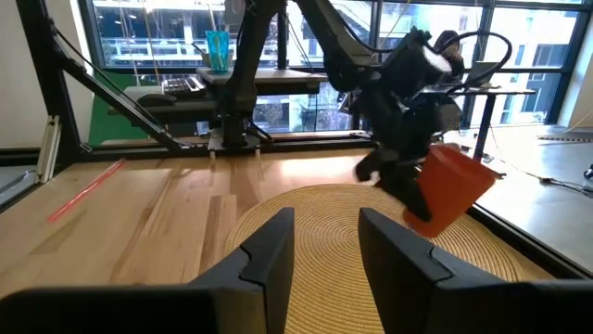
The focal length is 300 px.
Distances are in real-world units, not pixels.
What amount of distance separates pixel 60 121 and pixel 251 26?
448 mm

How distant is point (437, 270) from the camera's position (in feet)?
0.203

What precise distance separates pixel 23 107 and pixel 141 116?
307.8 cm

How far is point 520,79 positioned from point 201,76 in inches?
183.24

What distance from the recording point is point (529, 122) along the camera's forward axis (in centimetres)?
446.8

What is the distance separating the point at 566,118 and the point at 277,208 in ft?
18.085

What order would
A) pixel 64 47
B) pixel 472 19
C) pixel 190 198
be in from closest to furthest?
pixel 190 198, pixel 64 47, pixel 472 19

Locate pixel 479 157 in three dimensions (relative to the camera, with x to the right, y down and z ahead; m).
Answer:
(1.851, -0.120, 3.136)

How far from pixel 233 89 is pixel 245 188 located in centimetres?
25.2

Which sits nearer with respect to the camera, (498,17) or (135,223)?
(135,223)

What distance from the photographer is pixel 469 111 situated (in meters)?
3.714

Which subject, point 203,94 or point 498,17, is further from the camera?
point 498,17

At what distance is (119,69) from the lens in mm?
3205

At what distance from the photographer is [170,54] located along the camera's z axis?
3.255 m

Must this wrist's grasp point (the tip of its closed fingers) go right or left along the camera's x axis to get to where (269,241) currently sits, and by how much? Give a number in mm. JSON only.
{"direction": "left", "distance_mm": 19}

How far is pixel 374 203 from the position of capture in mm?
502

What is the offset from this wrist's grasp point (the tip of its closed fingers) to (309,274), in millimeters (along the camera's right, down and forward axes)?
(-3, 100, 229)

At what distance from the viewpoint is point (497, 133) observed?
4.155 m

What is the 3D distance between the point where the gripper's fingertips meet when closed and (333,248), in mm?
289

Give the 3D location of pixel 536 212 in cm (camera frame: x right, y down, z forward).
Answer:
(169.6, 32.2, 216.8)

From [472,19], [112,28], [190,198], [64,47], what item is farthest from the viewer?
[472,19]

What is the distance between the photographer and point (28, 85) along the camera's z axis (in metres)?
2.710

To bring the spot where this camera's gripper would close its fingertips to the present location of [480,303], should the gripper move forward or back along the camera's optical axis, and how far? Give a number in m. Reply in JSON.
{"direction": "back", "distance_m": 0.065}

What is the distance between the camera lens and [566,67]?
4243 millimetres

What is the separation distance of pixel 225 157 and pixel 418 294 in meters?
0.683

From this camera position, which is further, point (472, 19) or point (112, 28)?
point (472, 19)

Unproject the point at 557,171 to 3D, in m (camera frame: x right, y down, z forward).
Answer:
(2.478, 0.024, 2.902)
